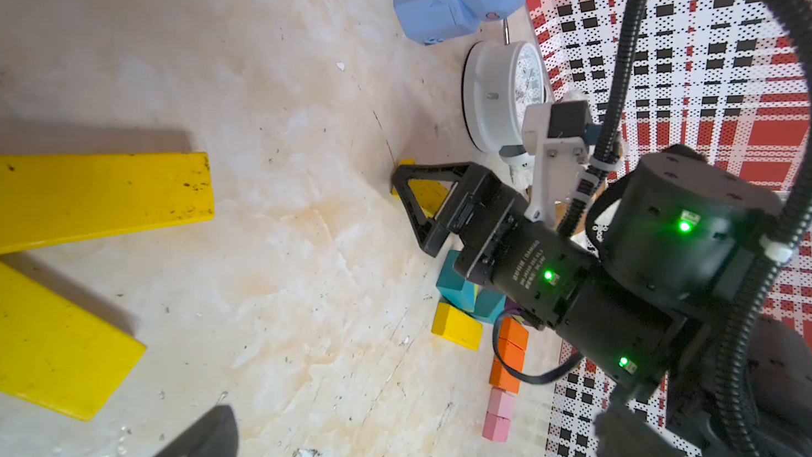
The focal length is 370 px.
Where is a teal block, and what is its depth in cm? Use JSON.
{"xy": [460, 293], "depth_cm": 36.3}
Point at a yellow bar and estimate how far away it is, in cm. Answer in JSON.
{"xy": [59, 208], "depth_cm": 13.1}
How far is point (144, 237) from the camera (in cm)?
16.6
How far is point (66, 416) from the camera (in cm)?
14.8
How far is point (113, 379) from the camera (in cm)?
14.7
